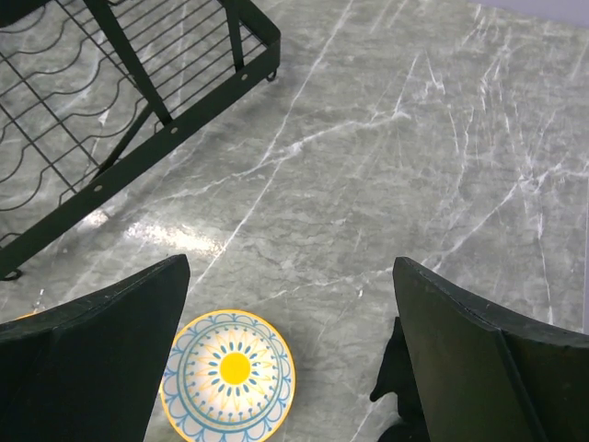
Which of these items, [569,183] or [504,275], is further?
[569,183]

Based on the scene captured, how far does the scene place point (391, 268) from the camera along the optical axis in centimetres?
41.2

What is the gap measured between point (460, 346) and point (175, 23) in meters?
0.51

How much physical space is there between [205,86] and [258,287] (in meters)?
0.24

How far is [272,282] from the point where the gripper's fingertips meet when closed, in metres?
0.26

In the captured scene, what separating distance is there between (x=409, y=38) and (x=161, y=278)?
1.584 feet

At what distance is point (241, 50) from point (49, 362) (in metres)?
0.35

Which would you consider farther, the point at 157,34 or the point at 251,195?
the point at 157,34

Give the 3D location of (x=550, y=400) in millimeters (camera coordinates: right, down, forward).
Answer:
(41, 29, 58)

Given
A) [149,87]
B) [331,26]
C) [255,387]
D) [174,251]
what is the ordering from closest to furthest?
[149,87] < [255,387] < [174,251] < [331,26]

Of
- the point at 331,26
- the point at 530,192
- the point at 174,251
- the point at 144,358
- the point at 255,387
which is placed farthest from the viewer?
the point at 331,26

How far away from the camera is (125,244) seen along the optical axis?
1.313 feet

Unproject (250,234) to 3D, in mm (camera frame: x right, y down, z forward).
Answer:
(-57, 17, 411)

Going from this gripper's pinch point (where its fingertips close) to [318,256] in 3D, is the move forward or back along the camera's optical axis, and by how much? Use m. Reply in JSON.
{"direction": "forward", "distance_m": 0.261}

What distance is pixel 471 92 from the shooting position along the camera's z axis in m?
0.47

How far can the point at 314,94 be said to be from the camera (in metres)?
0.45

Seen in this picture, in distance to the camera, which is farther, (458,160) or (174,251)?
(458,160)

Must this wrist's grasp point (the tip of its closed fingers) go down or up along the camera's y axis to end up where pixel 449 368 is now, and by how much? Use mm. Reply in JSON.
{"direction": "down", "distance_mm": 21}

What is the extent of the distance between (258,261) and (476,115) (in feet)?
1.09

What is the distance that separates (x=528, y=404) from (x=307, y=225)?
0.36 meters

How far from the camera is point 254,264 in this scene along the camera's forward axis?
0.40 metres

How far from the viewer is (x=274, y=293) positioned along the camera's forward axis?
399 millimetres

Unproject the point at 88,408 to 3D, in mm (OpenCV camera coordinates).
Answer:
(-48, 43, 80)

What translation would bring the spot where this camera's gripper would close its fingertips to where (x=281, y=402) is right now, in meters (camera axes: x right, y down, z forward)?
(-0.013, 0.151, 0.184)

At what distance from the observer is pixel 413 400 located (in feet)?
1.22

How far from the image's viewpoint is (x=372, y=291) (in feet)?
1.33

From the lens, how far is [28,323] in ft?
0.26
